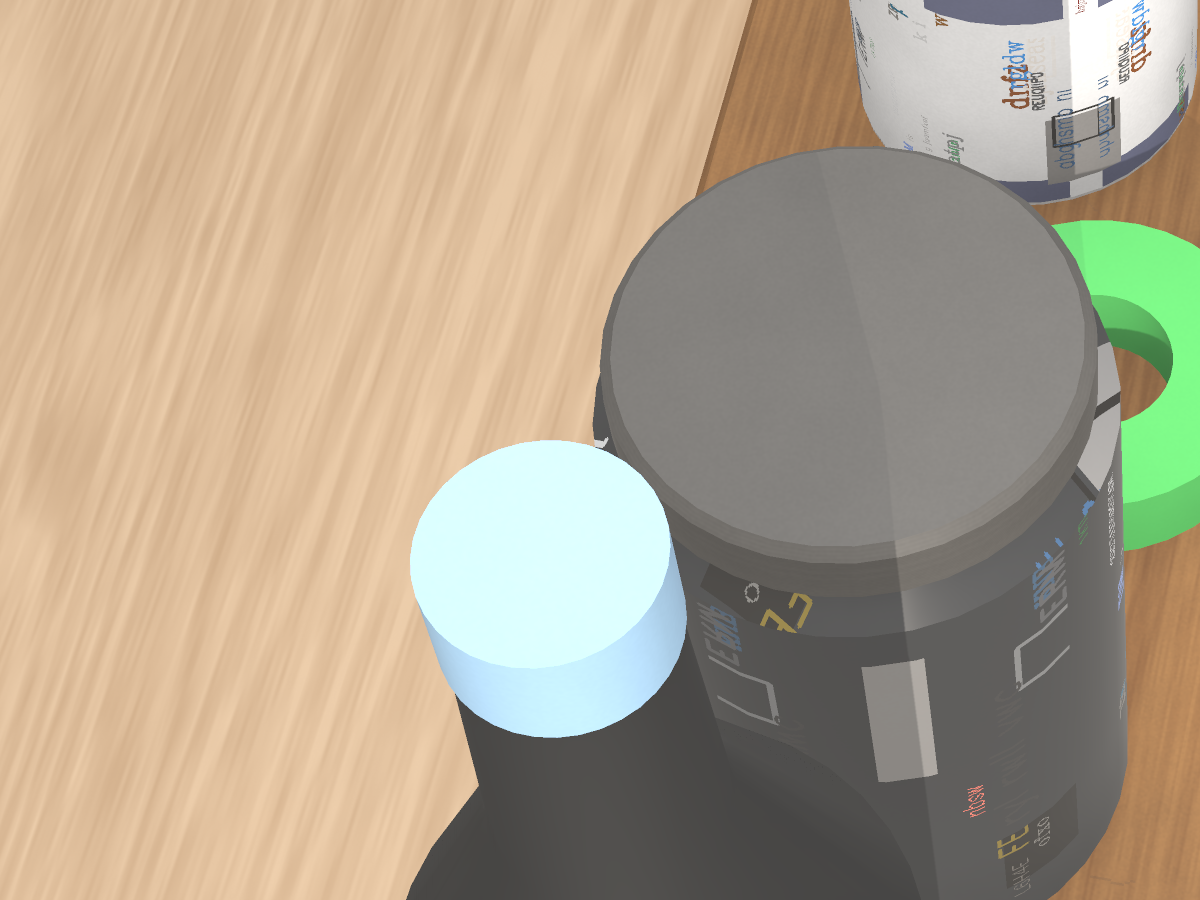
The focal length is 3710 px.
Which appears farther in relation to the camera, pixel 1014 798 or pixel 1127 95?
pixel 1127 95

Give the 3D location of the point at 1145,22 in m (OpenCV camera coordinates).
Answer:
(0.112, -0.088, 0.760)

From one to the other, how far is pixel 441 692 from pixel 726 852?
1.178 m

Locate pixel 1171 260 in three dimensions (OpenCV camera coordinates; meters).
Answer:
(0.119, -0.039, 0.769)

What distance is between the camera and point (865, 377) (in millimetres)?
607

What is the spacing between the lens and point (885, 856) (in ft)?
1.689

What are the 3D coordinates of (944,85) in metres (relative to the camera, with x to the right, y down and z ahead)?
(0.072, -0.076, 0.771)

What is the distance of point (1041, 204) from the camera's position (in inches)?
31.47

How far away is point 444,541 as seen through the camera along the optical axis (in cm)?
42.5

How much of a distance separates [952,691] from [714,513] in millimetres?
58

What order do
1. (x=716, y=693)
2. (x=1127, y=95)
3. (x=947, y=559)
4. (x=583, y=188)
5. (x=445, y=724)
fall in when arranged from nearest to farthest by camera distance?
(x=947, y=559)
(x=716, y=693)
(x=1127, y=95)
(x=445, y=724)
(x=583, y=188)

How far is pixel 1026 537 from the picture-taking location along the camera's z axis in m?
0.606

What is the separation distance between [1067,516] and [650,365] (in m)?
0.073

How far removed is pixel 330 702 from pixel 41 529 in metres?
0.172

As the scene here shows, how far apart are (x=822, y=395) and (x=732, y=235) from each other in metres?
0.036

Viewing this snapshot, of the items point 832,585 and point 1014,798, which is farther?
point 1014,798

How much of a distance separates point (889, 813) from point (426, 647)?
1.008 metres

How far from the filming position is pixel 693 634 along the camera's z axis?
62.7cm

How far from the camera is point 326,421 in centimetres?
173.0

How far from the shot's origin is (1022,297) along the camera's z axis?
61.1 cm

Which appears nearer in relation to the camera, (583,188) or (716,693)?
(716,693)

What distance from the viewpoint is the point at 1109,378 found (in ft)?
2.043

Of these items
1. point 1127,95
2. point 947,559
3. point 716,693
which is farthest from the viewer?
point 1127,95
